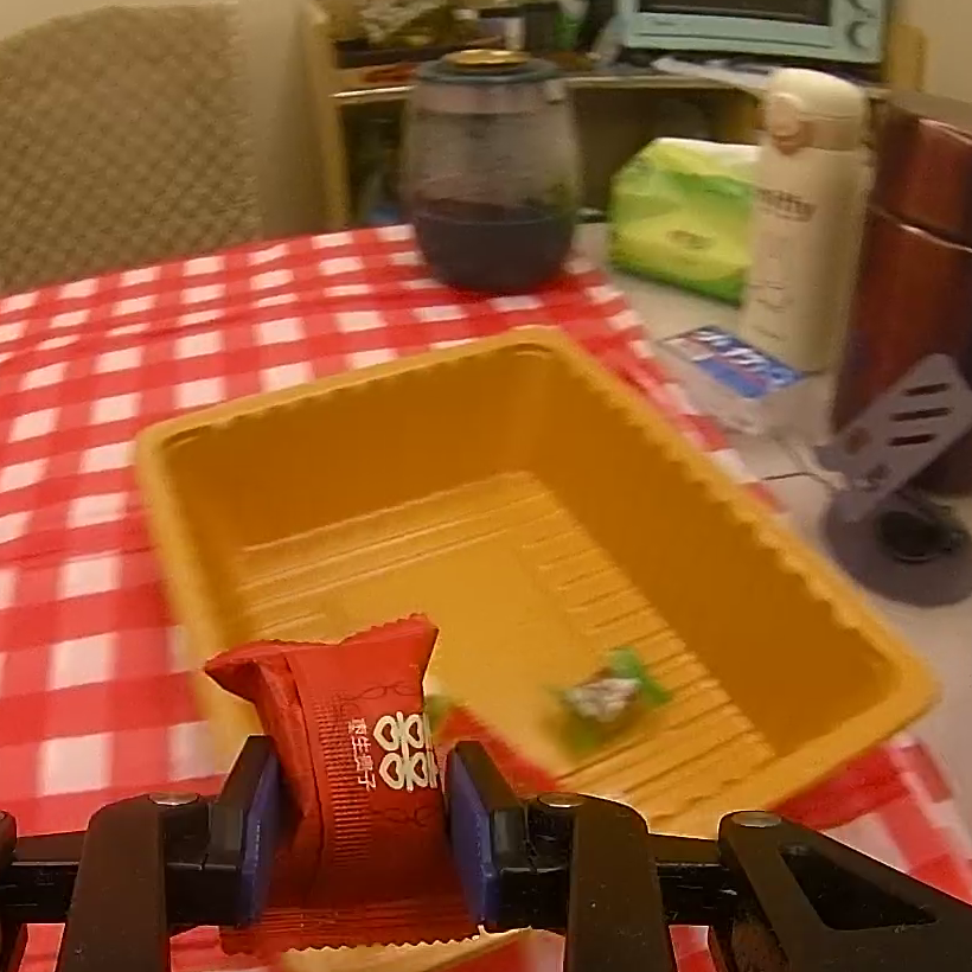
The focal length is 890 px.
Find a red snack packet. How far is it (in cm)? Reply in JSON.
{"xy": [363, 870], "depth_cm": 12.5}
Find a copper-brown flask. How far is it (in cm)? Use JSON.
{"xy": [969, 185], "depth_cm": 31.4}
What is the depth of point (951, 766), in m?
0.284
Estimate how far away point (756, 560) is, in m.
0.302
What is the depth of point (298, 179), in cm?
140.2
